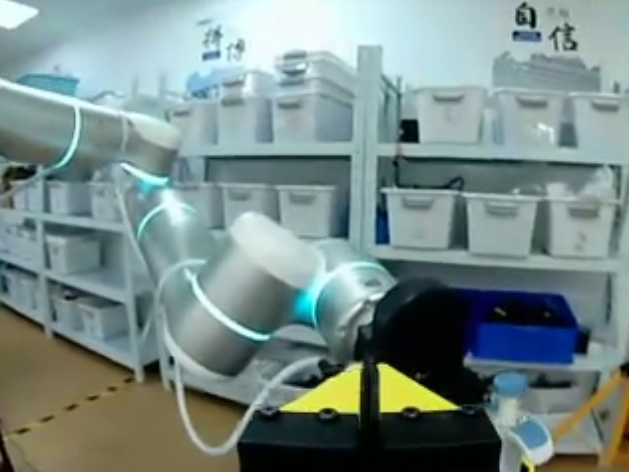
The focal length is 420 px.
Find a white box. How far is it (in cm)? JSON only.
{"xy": [498, 220], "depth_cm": 151.0}
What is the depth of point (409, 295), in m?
0.287
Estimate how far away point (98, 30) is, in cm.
292.7
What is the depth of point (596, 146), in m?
1.486
